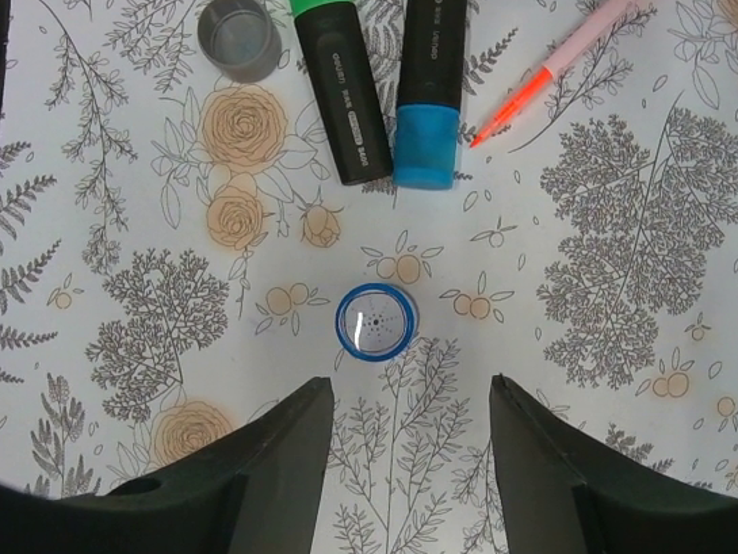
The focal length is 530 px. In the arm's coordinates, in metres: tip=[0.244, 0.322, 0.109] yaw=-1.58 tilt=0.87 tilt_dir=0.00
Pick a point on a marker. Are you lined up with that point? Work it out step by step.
Marker: pixel (433, 44)
Spot straight below the gripper: (414, 362)
Offset right in the picture ≈ 0.008 m
Offset up in the picture ≈ 0.136 m
Picture right, in the arm's axes = (cos(yaw), sin(yaw)) = (cos(-1.58), sin(-1.58)) = (-0.009, -1.000)
Picture up, in the arm's axes = (-sin(yaw), cos(yaw)) = (1.000, -0.009)
Move = offset right * picture right + offset up * picture up = 0.008 * (-0.009, -1.000) + 0.136 * (1.000, -0.009) = (0.136, -0.009) m
Goal = tip + move = (0.244, 0.322) + (0.136, -0.009) = (0.380, 0.313) m
Distance to move = sqrt(0.136^2 + (-0.009)^2) = 0.136 m
Lined up (within 0.02 m)? 0.136 >= 0.02, so no
